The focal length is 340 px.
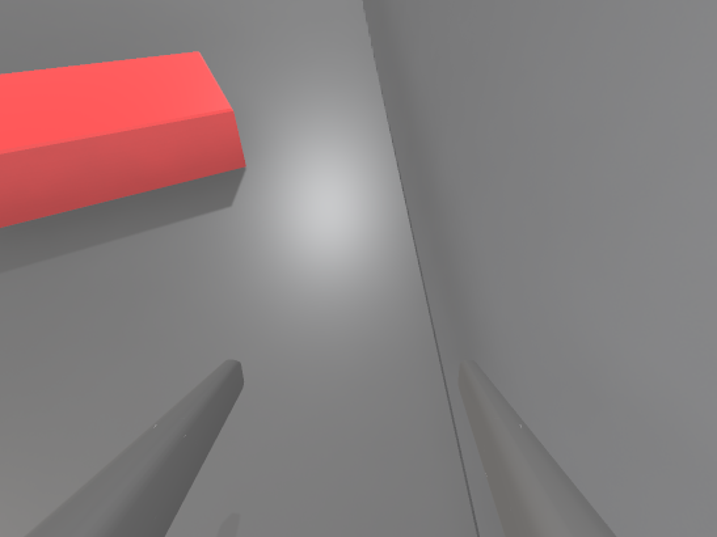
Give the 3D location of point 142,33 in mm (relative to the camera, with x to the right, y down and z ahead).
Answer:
(-176, -191, 301)

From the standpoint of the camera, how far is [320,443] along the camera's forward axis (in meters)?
0.154

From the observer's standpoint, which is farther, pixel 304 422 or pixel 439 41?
pixel 439 41

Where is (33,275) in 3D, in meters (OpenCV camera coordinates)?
(-0.163, 0.005, 0.182)

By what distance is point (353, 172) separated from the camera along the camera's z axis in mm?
247

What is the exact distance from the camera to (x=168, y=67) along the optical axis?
21.3cm

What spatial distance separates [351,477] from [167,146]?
0.199m

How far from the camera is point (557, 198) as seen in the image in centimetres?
12.3

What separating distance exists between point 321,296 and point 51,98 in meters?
0.169

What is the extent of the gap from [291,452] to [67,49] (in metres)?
0.335

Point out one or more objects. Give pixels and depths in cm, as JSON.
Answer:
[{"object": "block", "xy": [91, 135], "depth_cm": 17.9}]

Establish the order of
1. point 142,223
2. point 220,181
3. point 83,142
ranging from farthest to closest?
1. point 220,181
2. point 142,223
3. point 83,142

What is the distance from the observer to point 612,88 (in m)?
0.100

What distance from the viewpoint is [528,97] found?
13.9 cm

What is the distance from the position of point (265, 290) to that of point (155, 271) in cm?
5.9

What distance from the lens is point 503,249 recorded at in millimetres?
158

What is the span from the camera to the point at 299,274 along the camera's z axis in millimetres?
199

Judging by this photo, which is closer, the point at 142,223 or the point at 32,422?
the point at 32,422
